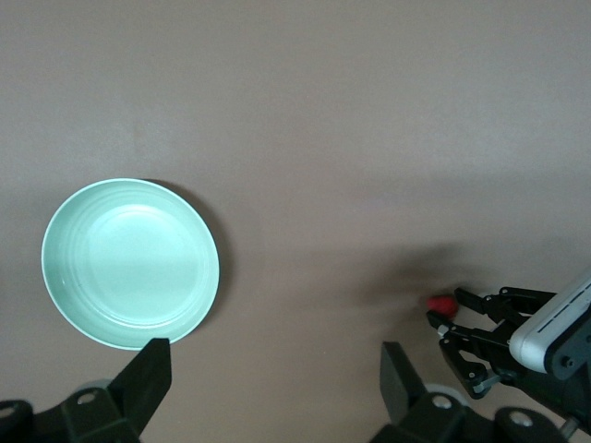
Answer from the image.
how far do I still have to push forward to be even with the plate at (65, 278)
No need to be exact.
25 centimeters
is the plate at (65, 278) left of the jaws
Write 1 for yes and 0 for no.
1
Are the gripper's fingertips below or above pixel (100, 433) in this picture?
above
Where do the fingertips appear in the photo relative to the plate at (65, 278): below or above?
below
